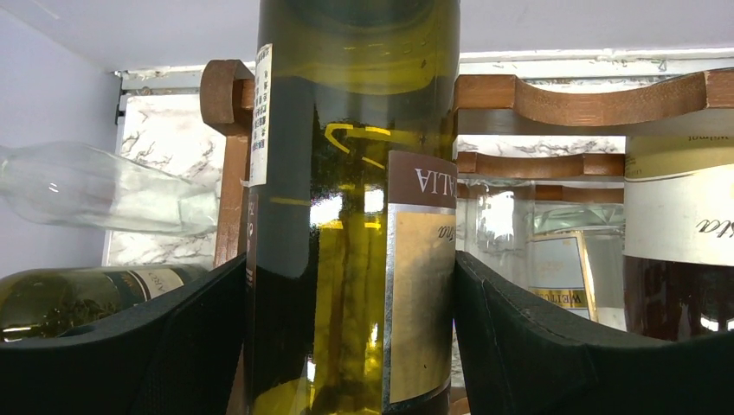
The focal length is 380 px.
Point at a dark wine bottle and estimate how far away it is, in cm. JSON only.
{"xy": [352, 199], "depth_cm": 10.3}
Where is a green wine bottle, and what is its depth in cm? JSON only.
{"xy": [54, 300], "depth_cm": 24.8}
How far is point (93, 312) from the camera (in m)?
0.264
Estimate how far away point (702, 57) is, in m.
0.394
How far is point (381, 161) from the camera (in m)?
0.104
